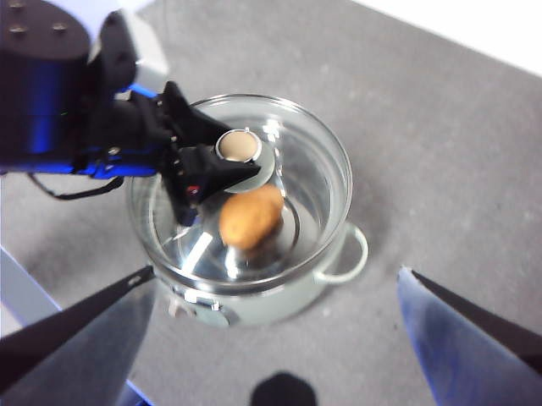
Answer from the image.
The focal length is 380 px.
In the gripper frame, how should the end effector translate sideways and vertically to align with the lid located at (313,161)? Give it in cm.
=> right by 4.5 cm and down by 4.9 cm
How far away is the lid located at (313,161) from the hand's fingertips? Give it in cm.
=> 34.1 cm
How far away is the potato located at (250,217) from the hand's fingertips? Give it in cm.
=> 32.1 cm
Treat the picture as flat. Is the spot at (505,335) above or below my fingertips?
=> below
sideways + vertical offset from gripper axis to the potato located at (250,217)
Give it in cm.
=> left by 3.2 cm and down by 10.9 cm
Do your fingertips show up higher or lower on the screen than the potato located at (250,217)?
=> lower
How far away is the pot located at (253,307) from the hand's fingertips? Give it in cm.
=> 28.5 cm
